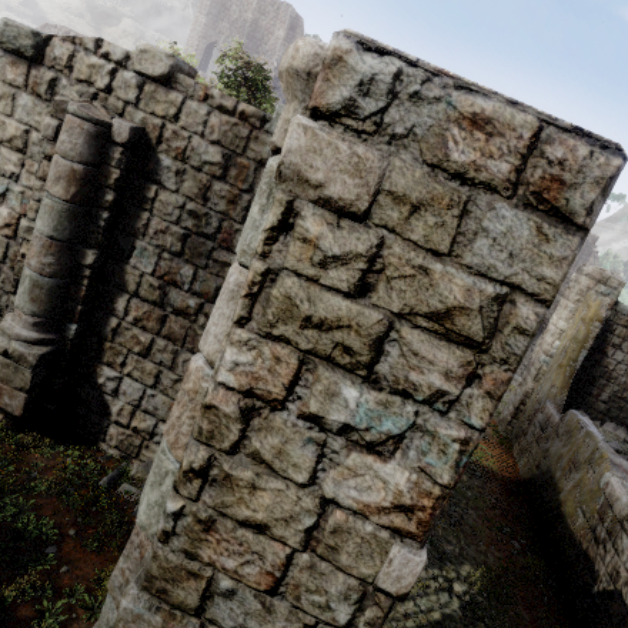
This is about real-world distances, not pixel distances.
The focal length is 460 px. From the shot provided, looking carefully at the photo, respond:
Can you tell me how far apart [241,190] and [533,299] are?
599cm

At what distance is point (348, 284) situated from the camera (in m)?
2.04

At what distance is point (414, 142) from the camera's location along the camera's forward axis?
1.86m

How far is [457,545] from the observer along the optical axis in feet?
32.9

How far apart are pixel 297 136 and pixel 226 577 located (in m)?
2.27

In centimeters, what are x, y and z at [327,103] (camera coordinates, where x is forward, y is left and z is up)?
(190, -6, 88)

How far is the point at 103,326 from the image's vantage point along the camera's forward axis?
827 centimetres

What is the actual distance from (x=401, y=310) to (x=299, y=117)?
3.06 ft

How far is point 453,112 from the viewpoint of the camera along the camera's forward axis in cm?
180

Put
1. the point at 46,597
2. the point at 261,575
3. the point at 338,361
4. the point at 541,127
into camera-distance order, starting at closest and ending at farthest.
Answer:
the point at 541,127, the point at 338,361, the point at 261,575, the point at 46,597

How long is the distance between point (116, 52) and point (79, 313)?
4121 millimetres

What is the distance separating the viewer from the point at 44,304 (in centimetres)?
773

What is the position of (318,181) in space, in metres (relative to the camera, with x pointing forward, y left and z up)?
(1.95, -0.03, 0.57)

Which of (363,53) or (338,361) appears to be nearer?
(363,53)

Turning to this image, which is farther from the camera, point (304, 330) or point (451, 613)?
point (451, 613)

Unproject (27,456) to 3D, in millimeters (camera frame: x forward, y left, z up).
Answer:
(8091, 4693, -2342)

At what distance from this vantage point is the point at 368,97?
1.86 meters

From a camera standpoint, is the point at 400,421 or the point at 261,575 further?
the point at 261,575

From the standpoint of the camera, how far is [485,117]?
178cm

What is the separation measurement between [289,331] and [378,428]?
63 centimetres

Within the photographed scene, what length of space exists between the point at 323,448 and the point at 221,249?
5.72 m

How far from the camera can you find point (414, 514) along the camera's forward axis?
221cm

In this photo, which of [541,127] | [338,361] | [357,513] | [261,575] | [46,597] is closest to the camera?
[541,127]
